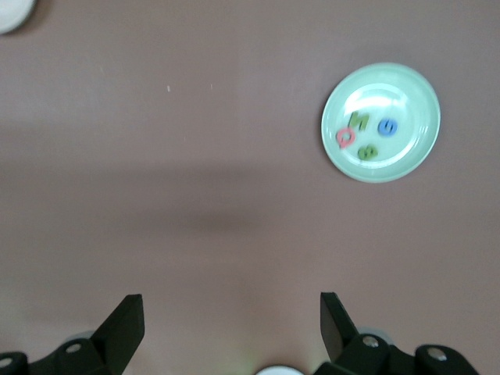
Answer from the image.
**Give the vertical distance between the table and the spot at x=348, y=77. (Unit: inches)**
It's 1.0 inches up.

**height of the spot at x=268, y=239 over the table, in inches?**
It's 0.0 inches up.

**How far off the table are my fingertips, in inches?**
The tips are 16.9 inches up.

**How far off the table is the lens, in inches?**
The camera is at 22.6 inches.

